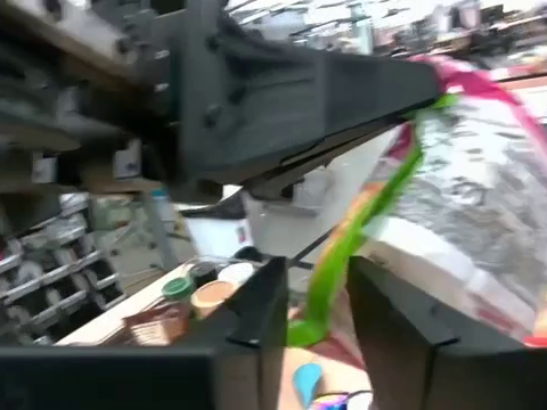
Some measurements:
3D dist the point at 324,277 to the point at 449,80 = 7.3cm
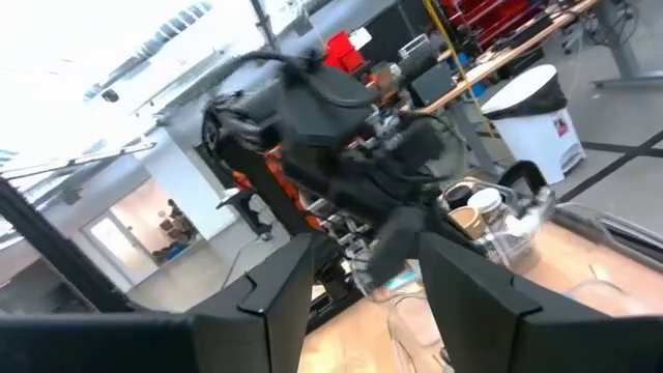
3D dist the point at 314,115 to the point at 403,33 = 491.4cm
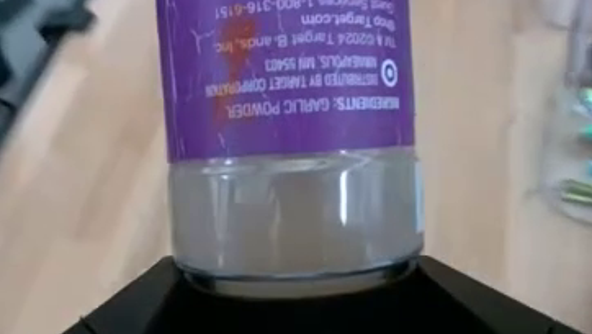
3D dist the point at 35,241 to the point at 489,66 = 39.4cm
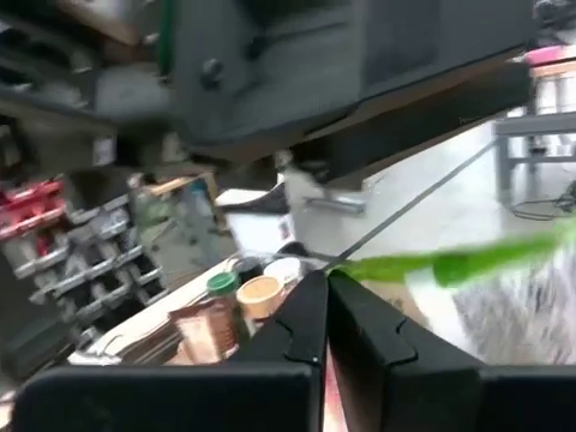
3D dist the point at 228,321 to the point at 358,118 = 40.7cm
